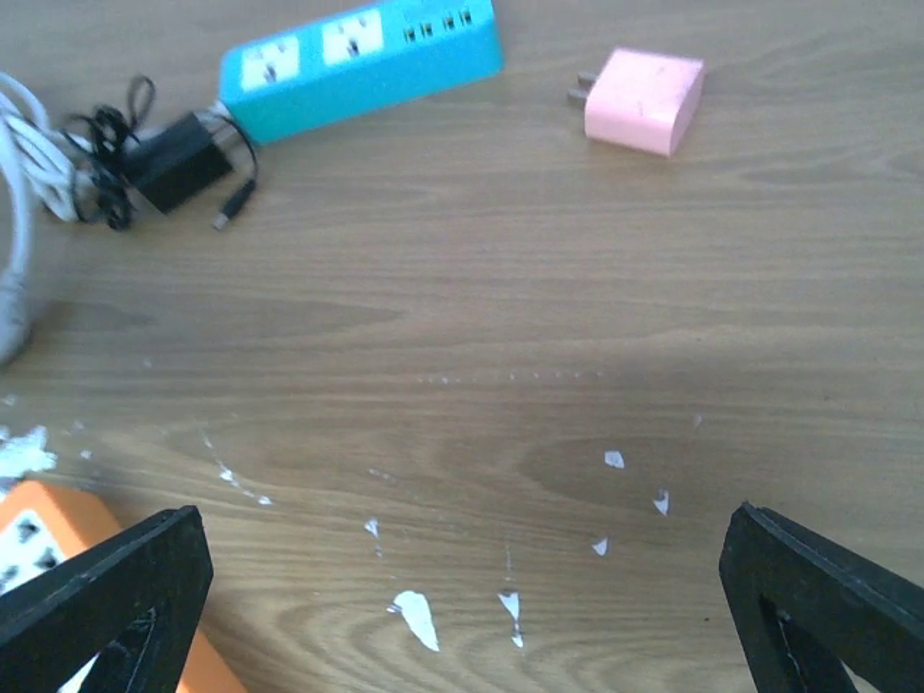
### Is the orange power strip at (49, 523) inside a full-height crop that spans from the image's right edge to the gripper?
no

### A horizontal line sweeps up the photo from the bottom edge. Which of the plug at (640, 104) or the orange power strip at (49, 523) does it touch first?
the orange power strip

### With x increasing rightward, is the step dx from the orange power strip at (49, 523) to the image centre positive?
yes

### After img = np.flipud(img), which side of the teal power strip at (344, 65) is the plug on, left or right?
right

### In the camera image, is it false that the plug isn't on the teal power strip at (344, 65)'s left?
no

